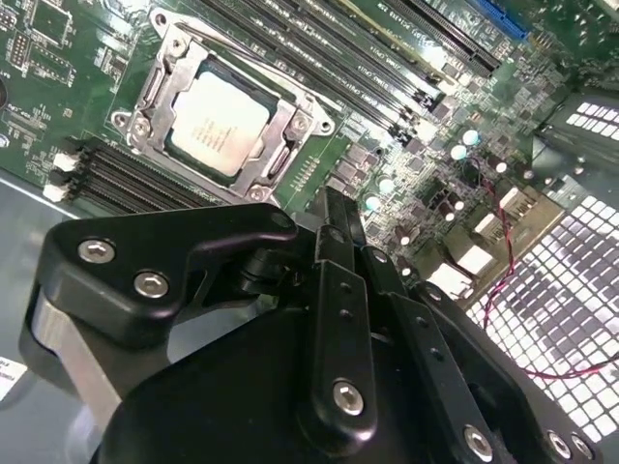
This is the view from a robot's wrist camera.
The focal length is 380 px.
the surface at 384,127 ↔ the surface at 476,246 distance (mm) = 82
viewer distance to the surface at 24,423 (mm) = 135
distance from camera to the surface at 354,415 (mm) = 61
the surface at 511,140 camera distance (mm) = 208
farther item, the surface at 384,127 vs the surface at 128,361 = surface at 384,127
range the surface at 511,140 to the surface at 354,415 (mm) = 197
